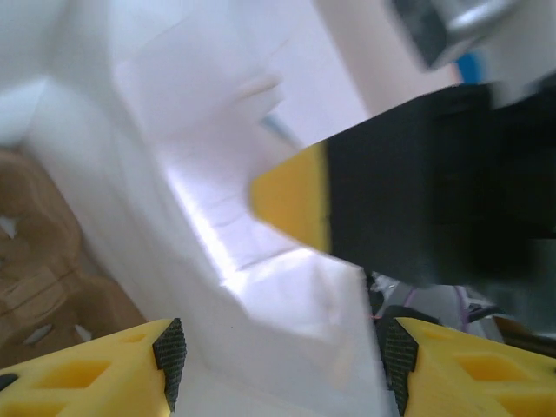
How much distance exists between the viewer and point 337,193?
0.107m

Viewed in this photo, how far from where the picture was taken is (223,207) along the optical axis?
138 millimetres

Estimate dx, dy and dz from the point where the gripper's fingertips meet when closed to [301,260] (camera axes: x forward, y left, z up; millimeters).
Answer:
(55, -9, 12)

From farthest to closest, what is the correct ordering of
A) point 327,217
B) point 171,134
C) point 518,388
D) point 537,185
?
point 171,134
point 327,217
point 537,185
point 518,388

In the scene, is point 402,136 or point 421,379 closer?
point 421,379

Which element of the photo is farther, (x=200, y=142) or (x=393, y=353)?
(x=200, y=142)

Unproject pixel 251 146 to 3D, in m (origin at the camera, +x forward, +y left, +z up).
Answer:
(0.136, 0.011, 0.024)

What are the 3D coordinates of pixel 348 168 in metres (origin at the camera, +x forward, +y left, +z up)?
(0.105, -0.022, 0.012)

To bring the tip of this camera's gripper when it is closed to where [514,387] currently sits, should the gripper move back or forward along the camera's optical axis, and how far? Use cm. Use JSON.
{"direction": "back", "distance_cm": 3.5}

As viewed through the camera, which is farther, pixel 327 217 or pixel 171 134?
pixel 171 134

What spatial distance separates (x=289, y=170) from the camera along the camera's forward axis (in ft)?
0.385

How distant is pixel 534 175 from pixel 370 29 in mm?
505

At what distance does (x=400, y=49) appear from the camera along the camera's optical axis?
1.649 feet

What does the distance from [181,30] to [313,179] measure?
7.7 cm

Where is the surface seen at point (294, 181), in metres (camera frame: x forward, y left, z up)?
(0.116, -0.006, 0.009)

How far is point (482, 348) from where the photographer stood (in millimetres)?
71

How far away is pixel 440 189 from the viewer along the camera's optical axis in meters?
0.100

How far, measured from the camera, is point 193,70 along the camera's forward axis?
130 millimetres

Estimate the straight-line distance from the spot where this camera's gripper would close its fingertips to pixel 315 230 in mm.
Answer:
34

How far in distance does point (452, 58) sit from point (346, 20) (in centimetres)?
45.2

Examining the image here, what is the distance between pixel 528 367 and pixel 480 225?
47 mm

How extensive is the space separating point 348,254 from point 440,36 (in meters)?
0.093

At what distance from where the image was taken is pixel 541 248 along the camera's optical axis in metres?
0.080

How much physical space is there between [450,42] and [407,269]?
0.087m

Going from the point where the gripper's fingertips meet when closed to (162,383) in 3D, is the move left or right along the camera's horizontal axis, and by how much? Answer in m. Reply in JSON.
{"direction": "left", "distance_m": 0.029}

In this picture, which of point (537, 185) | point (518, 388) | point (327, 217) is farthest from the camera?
point (327, 217)

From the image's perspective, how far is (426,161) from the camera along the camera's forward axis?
9.8 centimetres
